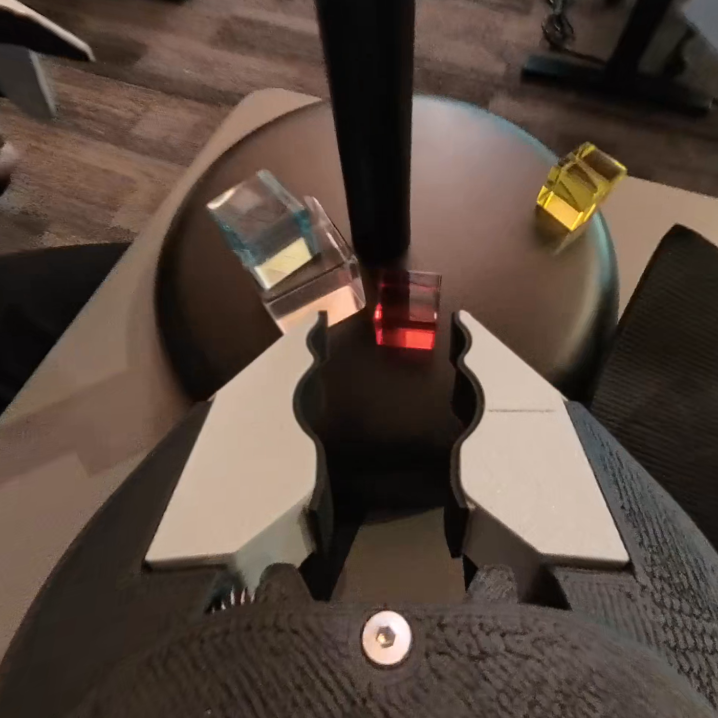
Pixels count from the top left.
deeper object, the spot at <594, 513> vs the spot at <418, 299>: spot at <418, 299>
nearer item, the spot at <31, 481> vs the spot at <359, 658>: spot at <359, 658>
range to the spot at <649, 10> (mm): 991
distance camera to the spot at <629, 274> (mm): 219
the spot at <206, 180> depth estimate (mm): 233
